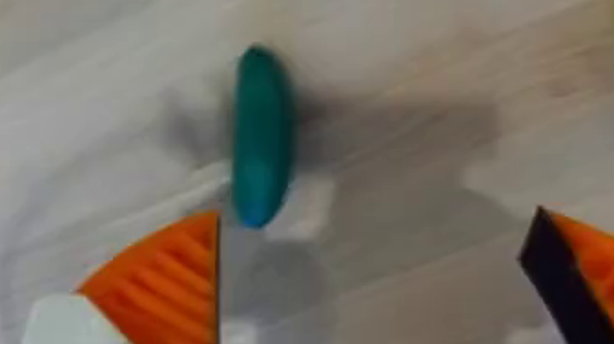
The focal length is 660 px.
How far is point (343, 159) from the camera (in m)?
0.35
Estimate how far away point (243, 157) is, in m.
0.32
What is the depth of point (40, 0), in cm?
37.4
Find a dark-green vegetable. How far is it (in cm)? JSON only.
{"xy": [263, 133], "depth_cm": 32.0}
